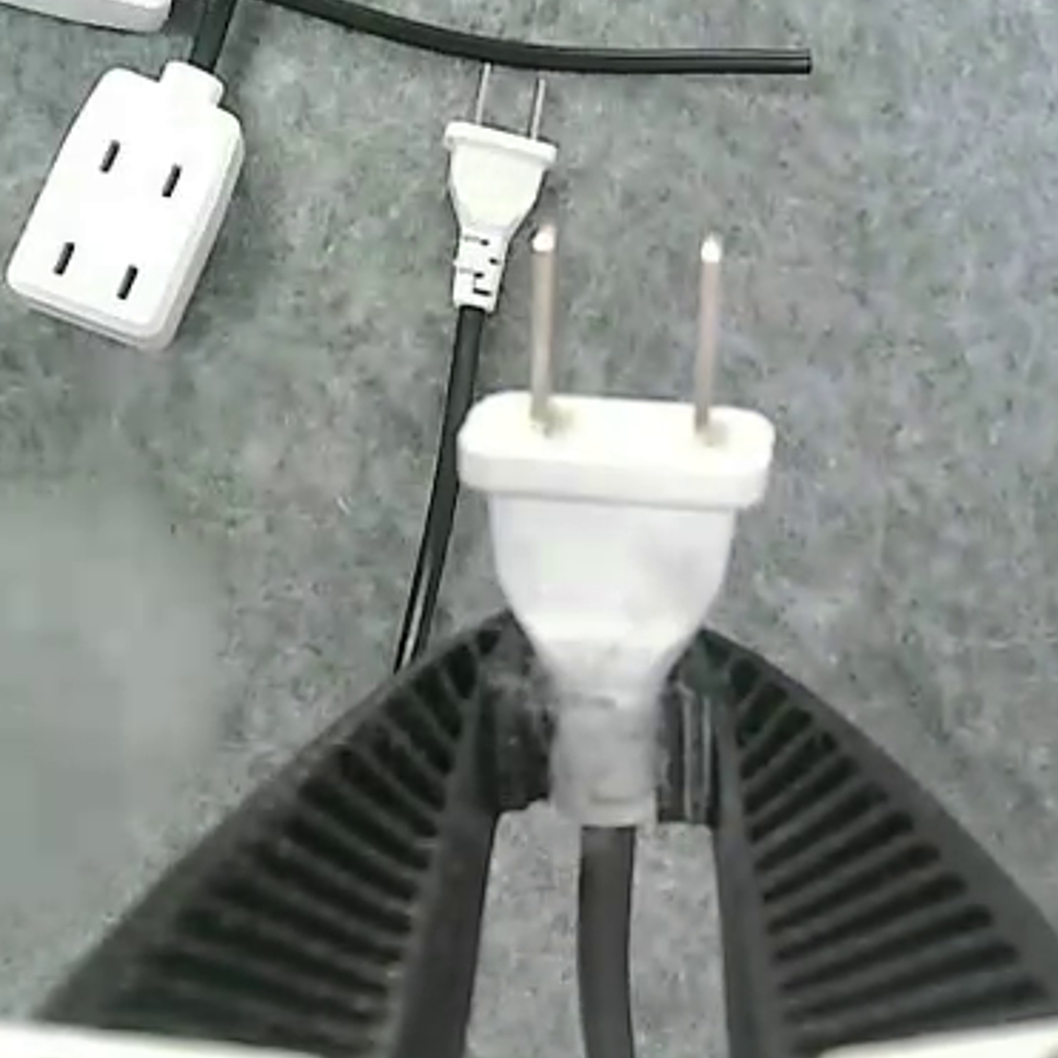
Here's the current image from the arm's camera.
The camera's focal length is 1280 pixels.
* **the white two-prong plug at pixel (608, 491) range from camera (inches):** 4.5
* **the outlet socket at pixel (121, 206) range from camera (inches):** 9.7
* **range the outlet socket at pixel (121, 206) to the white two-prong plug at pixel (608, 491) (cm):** 17.5
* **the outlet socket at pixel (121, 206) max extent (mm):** 56
